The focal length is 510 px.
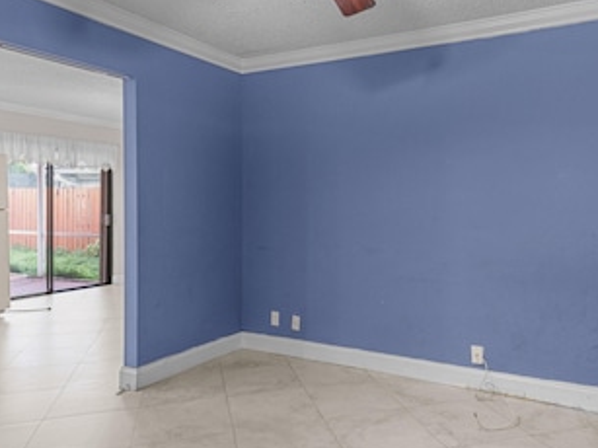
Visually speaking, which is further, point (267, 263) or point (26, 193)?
point (26, 193)

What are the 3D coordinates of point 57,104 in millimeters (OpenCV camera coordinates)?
(-2773, -1395, 6190)

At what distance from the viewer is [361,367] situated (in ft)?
12.2

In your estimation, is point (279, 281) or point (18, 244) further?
point (18, 244)

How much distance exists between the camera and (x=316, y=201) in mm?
3917

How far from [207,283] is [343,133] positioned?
5.00 feet

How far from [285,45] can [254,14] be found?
24.6 inches

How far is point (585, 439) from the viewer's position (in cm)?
256

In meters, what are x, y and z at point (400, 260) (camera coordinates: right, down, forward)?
(0.73, 0.25, 3.58)

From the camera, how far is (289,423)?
2.85 m

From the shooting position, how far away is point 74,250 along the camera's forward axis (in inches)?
328

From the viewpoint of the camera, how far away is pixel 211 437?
2.72m

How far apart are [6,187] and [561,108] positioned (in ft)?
17.7

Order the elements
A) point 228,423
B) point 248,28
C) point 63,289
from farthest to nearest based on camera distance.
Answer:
point 63,289, point 248,28, point 228,423

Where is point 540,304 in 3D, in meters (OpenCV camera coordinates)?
(1.50, 0.50, 3.05)

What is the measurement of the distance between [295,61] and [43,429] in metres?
2.91

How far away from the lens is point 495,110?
3.19 meters

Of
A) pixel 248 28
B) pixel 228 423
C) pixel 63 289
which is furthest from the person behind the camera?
pixel 63 289

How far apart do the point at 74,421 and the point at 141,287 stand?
0.86 metres

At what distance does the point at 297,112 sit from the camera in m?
3.98

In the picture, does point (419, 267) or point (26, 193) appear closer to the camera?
point (419, 267)

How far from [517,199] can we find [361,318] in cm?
139

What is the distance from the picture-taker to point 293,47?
3.82 metres
